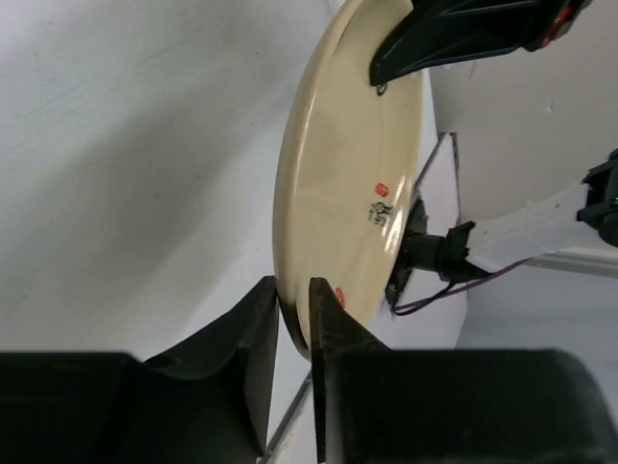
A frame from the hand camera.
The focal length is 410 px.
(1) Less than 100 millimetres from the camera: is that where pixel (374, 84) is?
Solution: Nope
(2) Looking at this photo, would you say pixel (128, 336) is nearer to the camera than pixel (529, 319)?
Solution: Yep
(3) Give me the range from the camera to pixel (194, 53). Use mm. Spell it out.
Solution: Three hundred eight millimetres
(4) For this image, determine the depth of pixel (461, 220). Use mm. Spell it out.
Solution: One thousand fifteen millimetres
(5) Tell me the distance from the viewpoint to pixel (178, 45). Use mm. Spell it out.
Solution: Two hundred ninety-six millimetres
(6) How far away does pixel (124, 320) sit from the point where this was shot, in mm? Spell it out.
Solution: Two hundred eighty-four millimetres
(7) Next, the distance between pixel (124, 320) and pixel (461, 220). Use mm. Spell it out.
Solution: Eight hundred ninety-three millimetres
